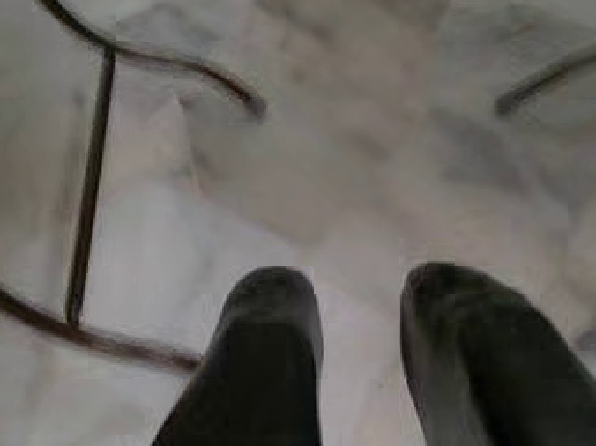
The black legs at pixel 85,191 sit 99.8 centimetres from the camera.
Looking through the camera, the spot at pixel 129,171 is about 104.0 centimetres away.
From where the picture was taken, the spot at pixel 20,415 is about 80.6 centimetres away.
From the look of it, the spot at pixel 226,240 is 95.5 centimetres from the camera.
Along the camera's viewing axis, the spot at pixel 201,73 is 119.5 centimetres out.
